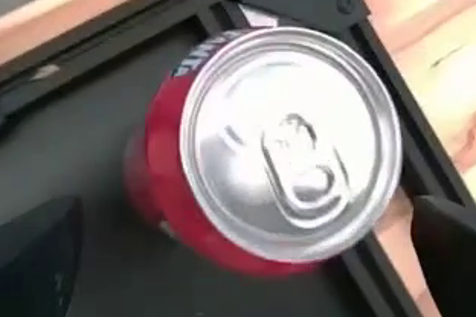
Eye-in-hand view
Prompt: How far back from the lens is the red soda can seen at [263, 154], in inches? Leave out the unit.
Response: 4.4

Prompt: Does the red soda can seen at [263, 154] fit in 2 in of space side to side?
Response: No

